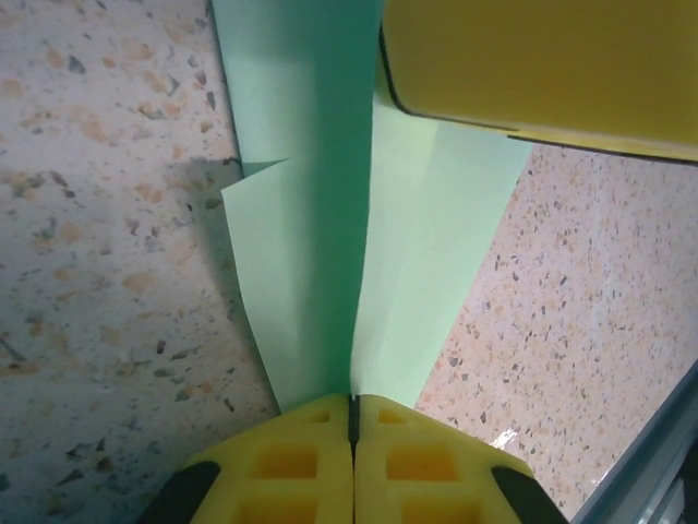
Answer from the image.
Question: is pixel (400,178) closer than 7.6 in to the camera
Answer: Yes

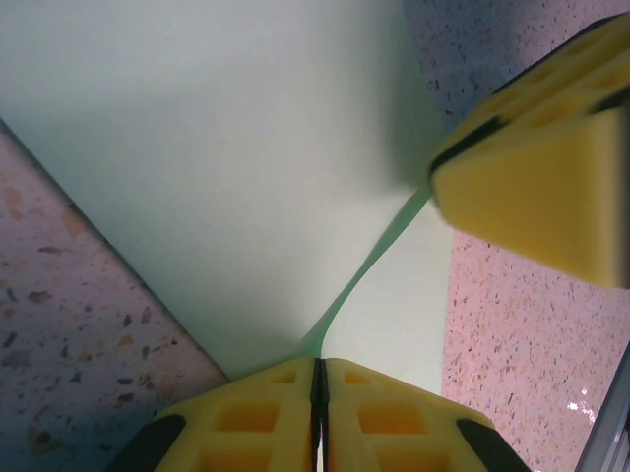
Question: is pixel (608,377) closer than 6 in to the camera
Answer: No

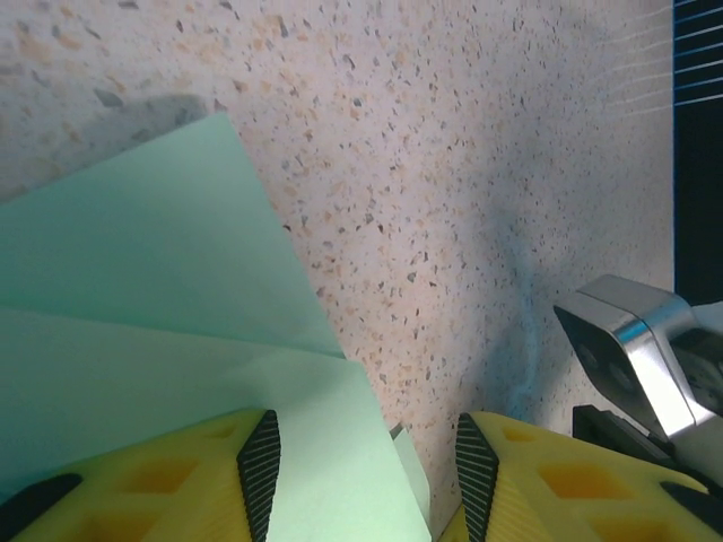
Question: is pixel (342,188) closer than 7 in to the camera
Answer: Yes

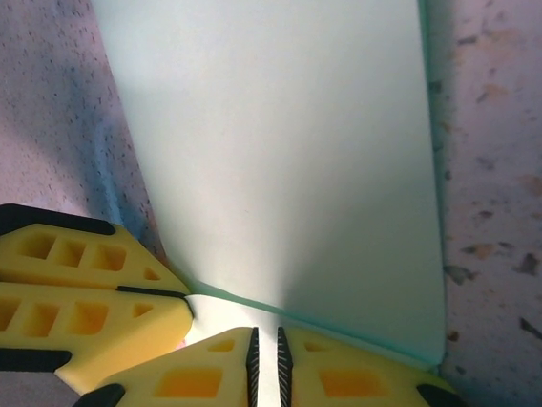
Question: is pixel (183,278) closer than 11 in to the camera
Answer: Yes

